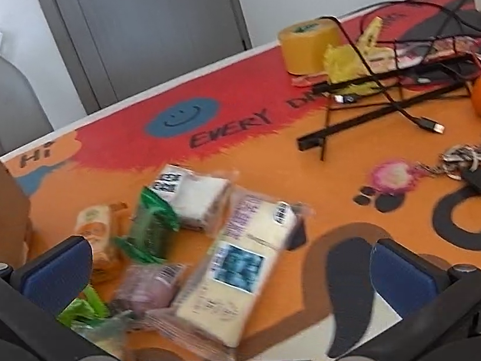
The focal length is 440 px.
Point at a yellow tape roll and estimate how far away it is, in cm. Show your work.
Pixel: (305, 42)
Opposite edges: (282, 54), (340, 40)
Span in pixels = sqrt((340 - 282)**2 + (54 - 40)**2) = 60 px
Real span ~ 7.5 cm
Distance from the camera = focal length * real span / span in pixels = 440 * 7.5 / 60 = 55.0 cm
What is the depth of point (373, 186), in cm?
33.4
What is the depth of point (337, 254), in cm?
28.8
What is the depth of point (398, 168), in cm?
33.9
